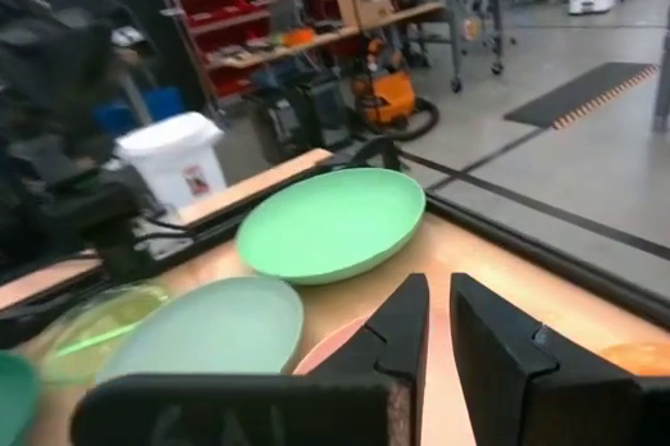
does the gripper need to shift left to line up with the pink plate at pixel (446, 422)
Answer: no
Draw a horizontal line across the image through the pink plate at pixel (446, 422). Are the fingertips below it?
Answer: No.
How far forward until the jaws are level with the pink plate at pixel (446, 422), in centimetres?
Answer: Looks like 14.1 centimetres.
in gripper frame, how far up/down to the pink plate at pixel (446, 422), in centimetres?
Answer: Move 19.7 centimetres down.
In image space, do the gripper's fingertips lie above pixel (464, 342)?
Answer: Yes.
